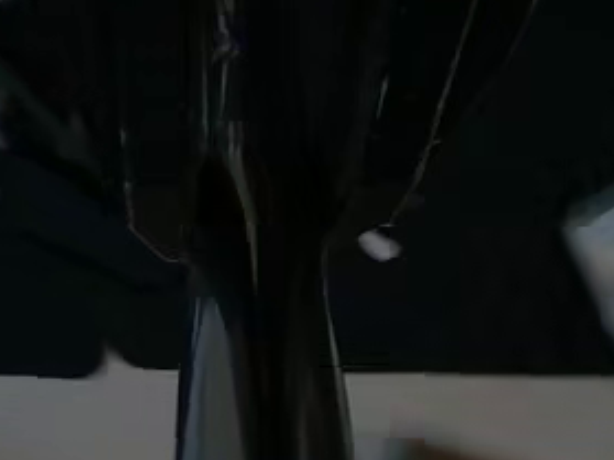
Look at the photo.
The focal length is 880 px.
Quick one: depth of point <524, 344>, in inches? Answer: 27.5 inches
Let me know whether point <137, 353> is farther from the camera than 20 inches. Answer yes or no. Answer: yes
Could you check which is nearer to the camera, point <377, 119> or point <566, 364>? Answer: point <377, 119>
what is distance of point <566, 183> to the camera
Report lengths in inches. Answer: 26.0 inches
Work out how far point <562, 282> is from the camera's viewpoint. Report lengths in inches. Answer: 26.7 inches
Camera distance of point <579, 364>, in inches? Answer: 27.3 inches
